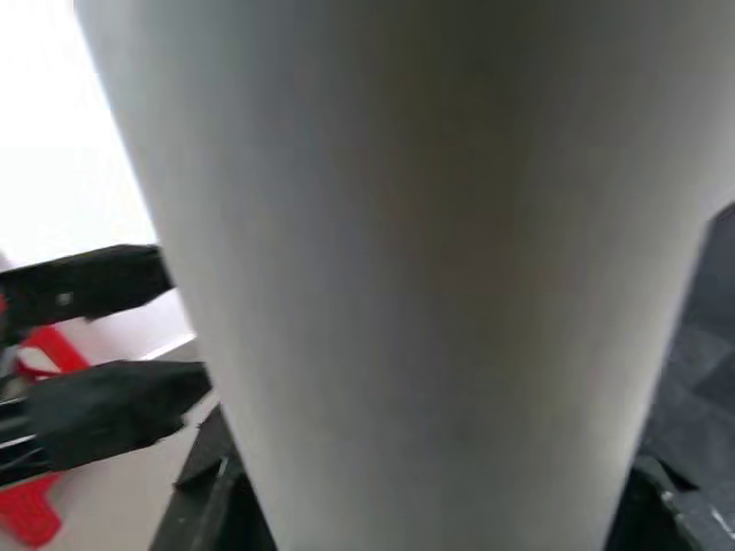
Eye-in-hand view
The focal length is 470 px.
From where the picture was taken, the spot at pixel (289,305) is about 5 centimeters away.
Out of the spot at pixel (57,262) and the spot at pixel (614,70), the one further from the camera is the spot at pixel (57,262).
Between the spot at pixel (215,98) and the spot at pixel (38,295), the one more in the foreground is the spot at pixel (215,98).
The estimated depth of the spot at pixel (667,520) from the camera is 6 centimeters.
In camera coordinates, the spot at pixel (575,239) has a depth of 5 centimeters.
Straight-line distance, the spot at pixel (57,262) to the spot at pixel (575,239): 20 centimeters.
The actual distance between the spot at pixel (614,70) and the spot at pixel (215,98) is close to 4 centimeters.
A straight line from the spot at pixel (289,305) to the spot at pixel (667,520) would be 6 centimeters long.
